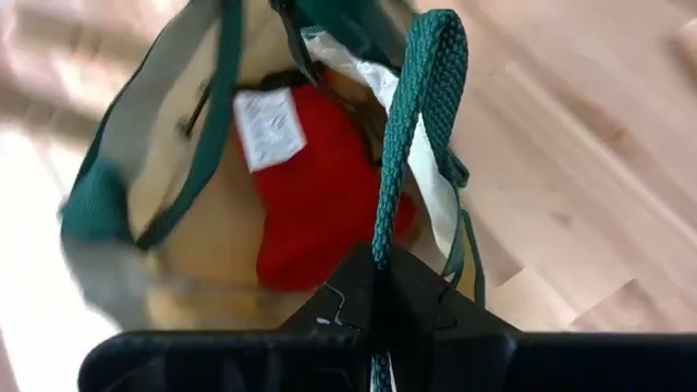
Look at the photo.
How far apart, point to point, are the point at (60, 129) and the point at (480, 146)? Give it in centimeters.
It comes to 38.9 centimeters.

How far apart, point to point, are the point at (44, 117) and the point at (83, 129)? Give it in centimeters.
It comes to 5.6 centimeters.

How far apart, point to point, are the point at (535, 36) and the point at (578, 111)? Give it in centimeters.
It comes to 6.1 centimeters.

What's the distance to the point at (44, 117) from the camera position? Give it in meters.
The camera is 0.350 meters from the point at (44, 117).

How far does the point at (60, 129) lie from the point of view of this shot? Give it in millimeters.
342 millimeters from the camera.

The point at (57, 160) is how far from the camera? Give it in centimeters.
Close to 33.6 centimeters.

